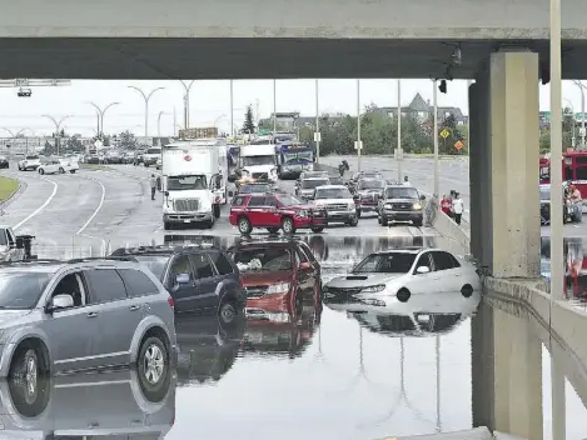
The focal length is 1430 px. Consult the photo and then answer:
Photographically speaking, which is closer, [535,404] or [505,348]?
[535,404]

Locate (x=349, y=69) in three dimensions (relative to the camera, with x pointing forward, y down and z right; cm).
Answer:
(4277, -450, 168)

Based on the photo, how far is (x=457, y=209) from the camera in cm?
7297

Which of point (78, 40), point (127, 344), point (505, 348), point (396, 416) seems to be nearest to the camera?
point (396, 416)

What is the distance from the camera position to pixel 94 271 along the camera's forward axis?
716 inches

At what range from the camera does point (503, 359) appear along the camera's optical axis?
20116 millimetres

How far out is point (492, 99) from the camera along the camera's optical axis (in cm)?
3549

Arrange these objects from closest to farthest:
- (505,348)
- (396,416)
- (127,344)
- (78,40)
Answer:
(396,416)
(127,344)
(505,348)
(78,40)

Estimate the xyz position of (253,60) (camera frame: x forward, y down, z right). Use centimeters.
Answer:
(3951, -440, -110)

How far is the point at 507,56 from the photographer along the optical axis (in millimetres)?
34902

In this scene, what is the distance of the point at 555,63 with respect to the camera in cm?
2665

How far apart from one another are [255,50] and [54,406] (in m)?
22.0

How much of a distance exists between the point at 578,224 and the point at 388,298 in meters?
43.9

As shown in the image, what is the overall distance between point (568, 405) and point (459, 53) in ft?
67.3

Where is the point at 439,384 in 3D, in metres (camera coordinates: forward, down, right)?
(17.61, 2.02, 1.80)

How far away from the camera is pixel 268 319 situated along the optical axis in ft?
92.2

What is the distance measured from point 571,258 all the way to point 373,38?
19887 mm

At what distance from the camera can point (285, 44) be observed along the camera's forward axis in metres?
34.4

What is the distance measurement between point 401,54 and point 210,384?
2161 cm

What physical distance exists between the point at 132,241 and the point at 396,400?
44054 millimetres

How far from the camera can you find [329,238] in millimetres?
61129

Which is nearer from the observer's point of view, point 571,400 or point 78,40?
point 571,400

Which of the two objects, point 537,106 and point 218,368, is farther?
point 537,106
